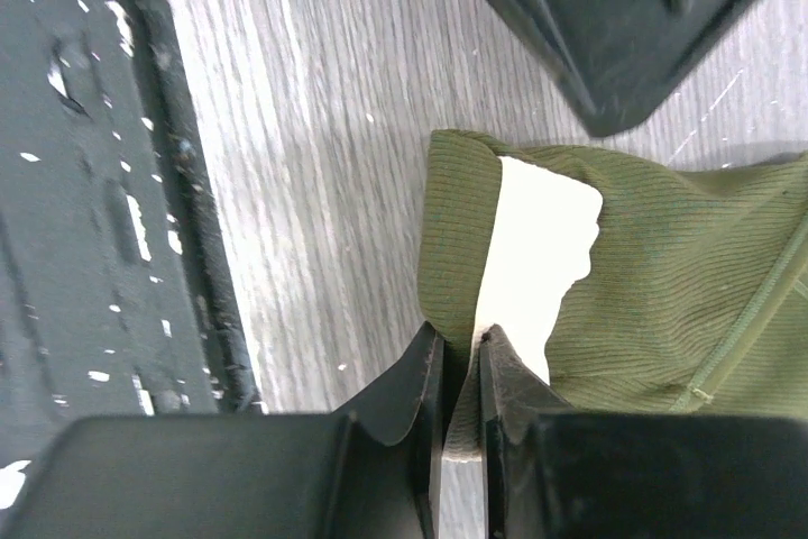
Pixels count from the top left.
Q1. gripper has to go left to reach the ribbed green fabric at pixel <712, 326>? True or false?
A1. False

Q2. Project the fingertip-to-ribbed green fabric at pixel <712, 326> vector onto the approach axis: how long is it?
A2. Roughly 1.5 cm

